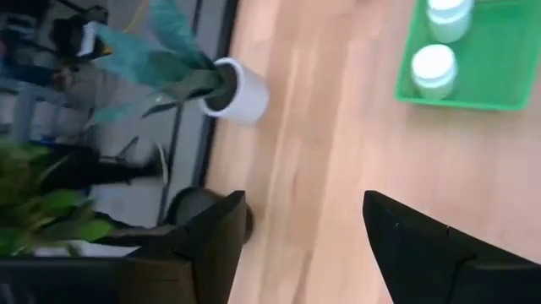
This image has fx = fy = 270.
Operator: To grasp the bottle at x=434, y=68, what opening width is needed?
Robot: 1.7 in
